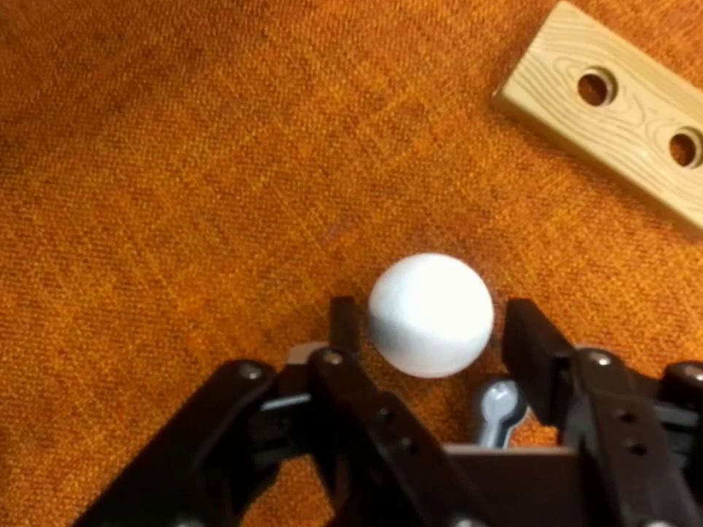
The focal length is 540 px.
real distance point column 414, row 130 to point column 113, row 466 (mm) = 152
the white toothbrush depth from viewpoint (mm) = not found
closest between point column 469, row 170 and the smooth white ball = smooth white ball
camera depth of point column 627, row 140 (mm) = 181
